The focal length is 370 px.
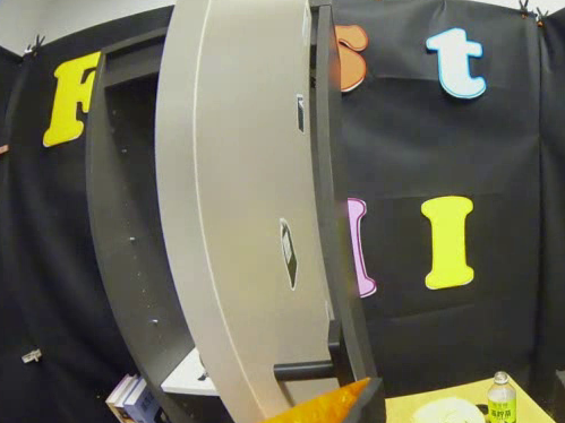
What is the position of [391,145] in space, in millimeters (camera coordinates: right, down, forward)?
(289, -210, 976)

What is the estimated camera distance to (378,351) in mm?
1036

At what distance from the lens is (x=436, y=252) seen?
38.85 inches

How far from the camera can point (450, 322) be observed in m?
1.001

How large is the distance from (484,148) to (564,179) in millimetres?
276

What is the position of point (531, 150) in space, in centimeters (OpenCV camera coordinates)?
(73.0, -22.6, 92.1)

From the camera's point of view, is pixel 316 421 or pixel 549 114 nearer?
pixel 316 421

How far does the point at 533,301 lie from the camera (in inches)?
37.79

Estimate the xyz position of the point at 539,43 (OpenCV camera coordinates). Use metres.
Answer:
(0.743, -0.656, 0.871)

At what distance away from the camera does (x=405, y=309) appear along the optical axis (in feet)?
3.321

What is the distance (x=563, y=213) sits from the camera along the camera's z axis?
0.867m

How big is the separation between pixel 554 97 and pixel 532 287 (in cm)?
72.0

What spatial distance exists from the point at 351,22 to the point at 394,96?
11.83 inches

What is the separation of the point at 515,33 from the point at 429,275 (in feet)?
3.077

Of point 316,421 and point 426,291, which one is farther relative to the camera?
point 426,291

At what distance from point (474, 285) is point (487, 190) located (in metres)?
0.338

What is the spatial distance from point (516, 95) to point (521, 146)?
190 mm

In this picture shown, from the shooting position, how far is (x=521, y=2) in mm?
880

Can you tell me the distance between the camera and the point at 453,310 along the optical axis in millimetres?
996

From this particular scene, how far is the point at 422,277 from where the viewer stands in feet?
3.273
